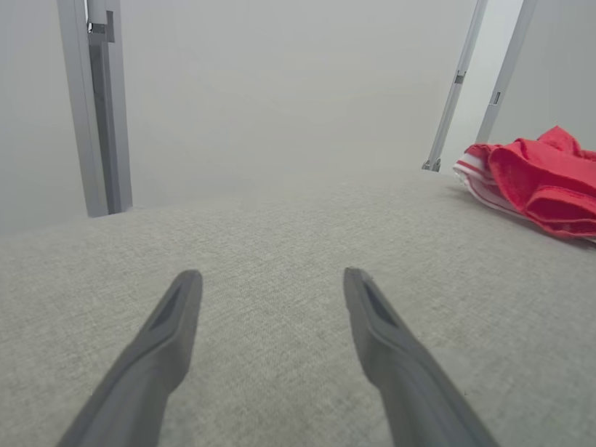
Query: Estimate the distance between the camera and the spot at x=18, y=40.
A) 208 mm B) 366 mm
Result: B) 366 mm
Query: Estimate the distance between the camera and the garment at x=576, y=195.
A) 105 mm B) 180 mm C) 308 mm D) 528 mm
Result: C) 308 mm
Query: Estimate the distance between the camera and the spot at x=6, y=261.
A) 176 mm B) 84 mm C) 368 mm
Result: A) 176 mm
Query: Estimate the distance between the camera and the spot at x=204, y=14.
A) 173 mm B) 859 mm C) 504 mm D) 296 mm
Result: C) 504 mm
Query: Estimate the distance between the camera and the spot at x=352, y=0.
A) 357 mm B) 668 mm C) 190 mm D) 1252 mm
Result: B) 668 mm
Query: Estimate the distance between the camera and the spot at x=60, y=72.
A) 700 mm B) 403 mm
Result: B) 403 mm
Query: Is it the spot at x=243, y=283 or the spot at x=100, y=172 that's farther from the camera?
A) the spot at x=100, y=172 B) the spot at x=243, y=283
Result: A) the spot at x=100, y=172
